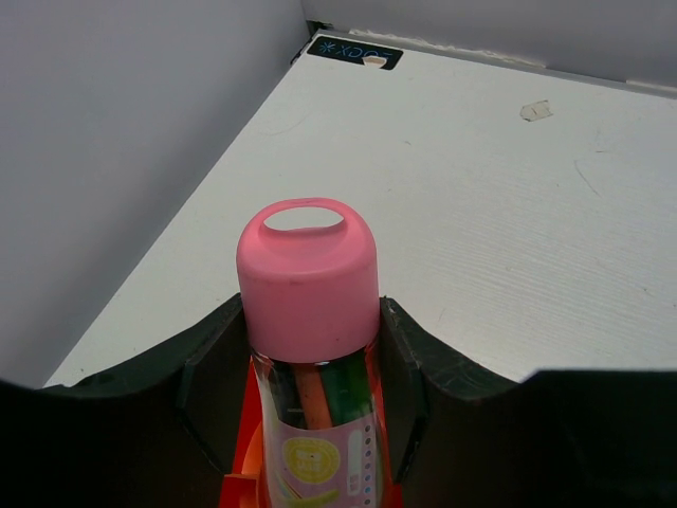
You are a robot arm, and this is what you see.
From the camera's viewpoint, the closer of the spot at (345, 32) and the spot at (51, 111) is the spot at (51, 111).
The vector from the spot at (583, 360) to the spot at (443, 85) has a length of 290 mm.
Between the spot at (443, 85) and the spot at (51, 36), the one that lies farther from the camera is the spot at (443, 85).
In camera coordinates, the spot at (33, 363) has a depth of 355 mm.
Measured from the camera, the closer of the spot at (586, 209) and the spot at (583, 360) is the spot at (583, 360).
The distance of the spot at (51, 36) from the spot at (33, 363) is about 263 mm.
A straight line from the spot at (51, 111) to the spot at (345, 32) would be 357 mm long.
